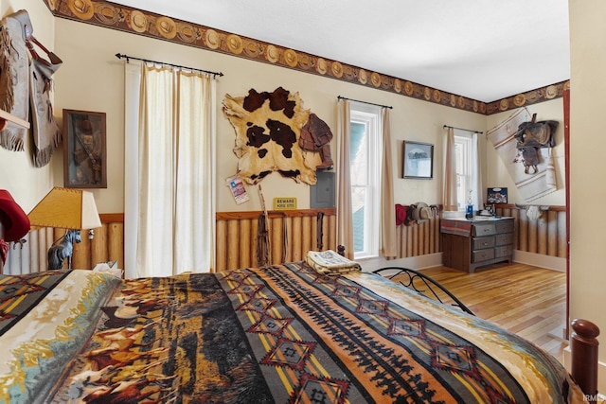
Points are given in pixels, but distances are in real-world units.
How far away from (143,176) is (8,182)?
982 millimetres

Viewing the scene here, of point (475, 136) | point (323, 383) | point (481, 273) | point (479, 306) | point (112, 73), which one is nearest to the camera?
point (323, 383)

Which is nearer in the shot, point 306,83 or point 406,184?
point 306,83

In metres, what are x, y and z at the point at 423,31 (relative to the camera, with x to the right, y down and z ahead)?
(1.26, -1.78, 2.87)

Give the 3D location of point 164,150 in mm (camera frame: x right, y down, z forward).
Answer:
(-1336, -493, 2646)

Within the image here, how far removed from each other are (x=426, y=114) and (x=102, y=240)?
4618 mm

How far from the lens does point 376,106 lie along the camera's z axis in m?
3.91

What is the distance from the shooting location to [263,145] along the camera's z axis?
3150 millimetres

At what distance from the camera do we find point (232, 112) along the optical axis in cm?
298

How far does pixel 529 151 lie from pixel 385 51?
10.4 ft

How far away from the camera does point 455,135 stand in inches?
192

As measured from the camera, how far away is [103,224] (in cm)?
247

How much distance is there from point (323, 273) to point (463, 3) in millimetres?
2675

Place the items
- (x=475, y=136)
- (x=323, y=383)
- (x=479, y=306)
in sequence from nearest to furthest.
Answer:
(x=323, y=383) < (x=479, y=306) < (x=475, y=136)

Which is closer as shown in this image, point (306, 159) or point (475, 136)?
point (306, 159)

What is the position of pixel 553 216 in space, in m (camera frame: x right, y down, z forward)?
(3.99, 0.23, 4.38)

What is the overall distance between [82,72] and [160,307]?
2359mm

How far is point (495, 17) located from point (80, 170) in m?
4.05

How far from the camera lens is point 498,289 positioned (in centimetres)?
348

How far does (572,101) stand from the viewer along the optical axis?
6.20 ft

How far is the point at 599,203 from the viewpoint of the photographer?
176 centimetres

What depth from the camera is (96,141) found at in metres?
2.39

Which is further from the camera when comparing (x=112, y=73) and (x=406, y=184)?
(x=406, y=184)
